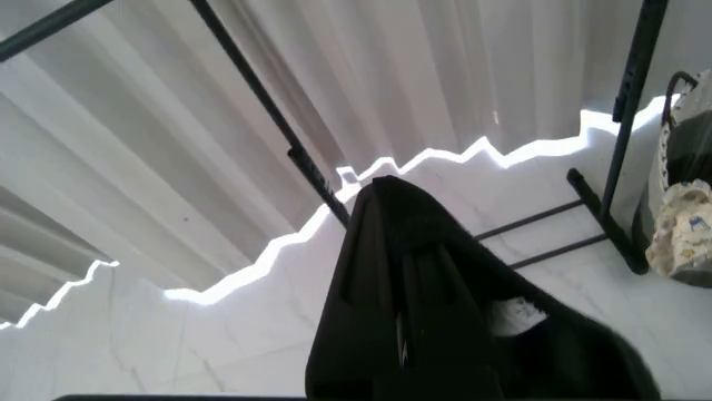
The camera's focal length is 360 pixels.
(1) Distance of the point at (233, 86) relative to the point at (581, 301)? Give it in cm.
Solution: The distance is about 122.4cm.
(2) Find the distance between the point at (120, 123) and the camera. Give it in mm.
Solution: Around 1106mm.
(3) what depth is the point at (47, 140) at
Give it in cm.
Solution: The camera is 107.8cm from the point at (47, 140).
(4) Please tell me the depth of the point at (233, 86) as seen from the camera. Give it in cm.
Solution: The depth is 108.5cm.
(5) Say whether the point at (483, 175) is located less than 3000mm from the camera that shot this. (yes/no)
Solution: yes
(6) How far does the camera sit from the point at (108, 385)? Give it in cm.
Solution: Roughly 152.9cm from the viewpoint.
